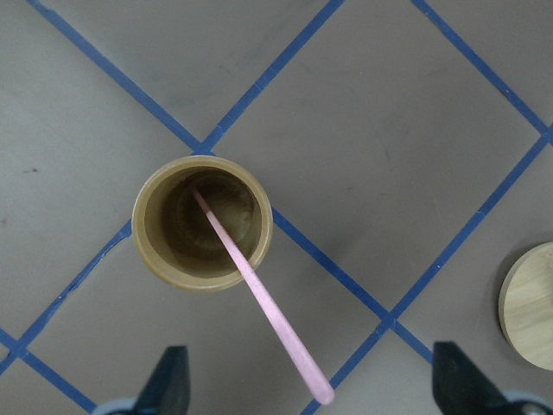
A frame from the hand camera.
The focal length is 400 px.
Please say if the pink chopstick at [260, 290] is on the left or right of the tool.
Left.
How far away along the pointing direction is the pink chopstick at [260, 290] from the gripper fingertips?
5.7 centimetres.
